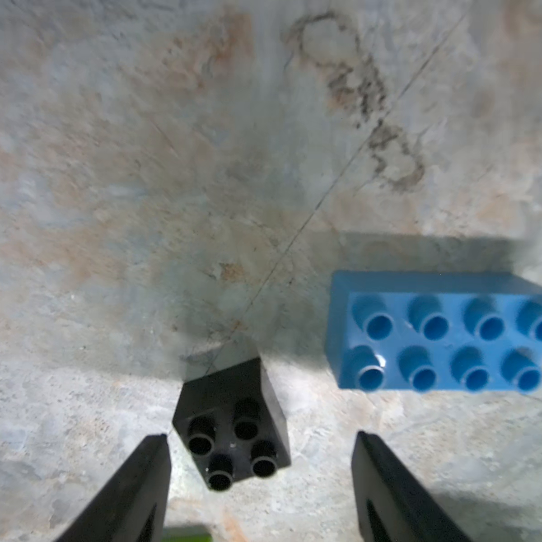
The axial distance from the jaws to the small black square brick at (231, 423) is 6 millimetres.
